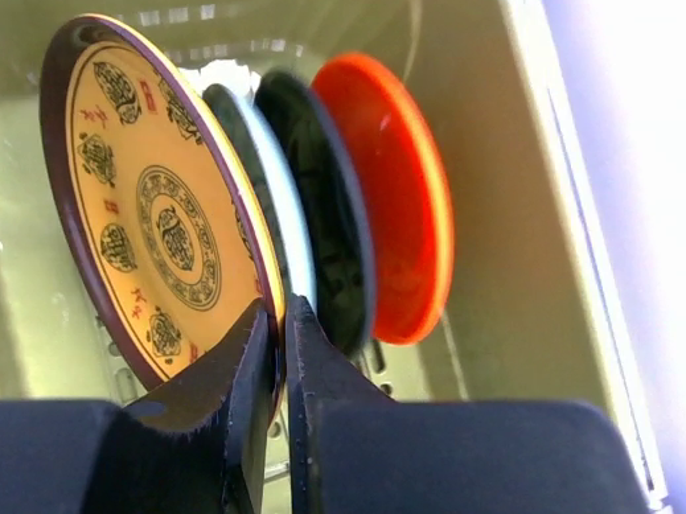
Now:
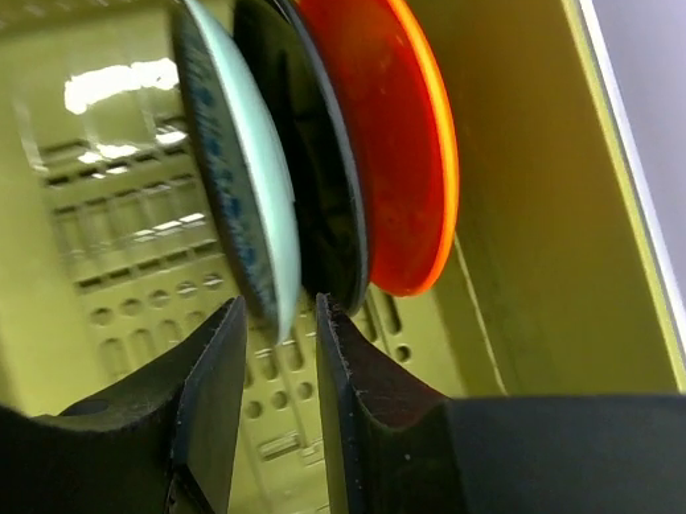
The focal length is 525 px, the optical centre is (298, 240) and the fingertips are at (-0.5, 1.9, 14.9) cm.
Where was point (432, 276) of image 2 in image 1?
[423, 328]
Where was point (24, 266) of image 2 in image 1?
[49, 300]
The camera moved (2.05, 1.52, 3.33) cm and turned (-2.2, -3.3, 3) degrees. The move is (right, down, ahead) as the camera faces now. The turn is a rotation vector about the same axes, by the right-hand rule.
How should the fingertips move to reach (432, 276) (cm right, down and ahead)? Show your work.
Match in image 1: (423, 328)
Lens distortion: small
Without the rotation = (423, 328) rotated by (2.2, 3.3, -3) degrees = (459, 301)
Shift in x = 459 - 432 = 27 px
Pixels from centre = 459 - 298 = 161 px
Depth = (focal length * move right - pixels from centre * move ahead) / shift = (525 * 2.05 - 161 * 3.33) / 27 = (1076.25 - 536.13) / 27 = 540.12 / 27 = 20.0 cm
Right of the camera = (x - centre x) * depth / focal length = (432 - 298) * 20.0 / 525 = 5.1 cm
Down from the camera = (y - centre y) * depth / focal length = (276 - 240) * 20.0 / 525 = 1.4 cm
From the fingertips = (right, down, depth) - fingertips = (5.1, 1.4, 20.0) - (-0.5, 1.9, 14.9) = (5.6, -0.5, 5.1) cm
Between the fingers? no
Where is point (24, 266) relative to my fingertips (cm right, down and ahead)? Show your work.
Match in image 1: (49, 300)
Lens distortion: small
Without the rotation = (49, 300) rotated by (2.2, 3.3, -3) degrees = (89, 290)
Shift in x = 89 - 24 = 65 px
Pixels from centre = 89 - 298 = -209 px
Depth = (focal length * move right - pixels from centre * move ahead) / shift = (525 * 2.05 - (-209) * 3.33) / 65 = (1076.25 - (-695.97)) / 65 = 1772.22 / 65 = 27.3 cm
Right of the camera: about -14.4 cm
Down from the camera: about 1.4 cm
From the fingertips = (right, down, depth) - fingertips = (-14.4, 1.4, 27.3) - (-0.5, 1.9, 14.9) = (-13.9, -0.5, 12.4) cm
Between the fingers? no
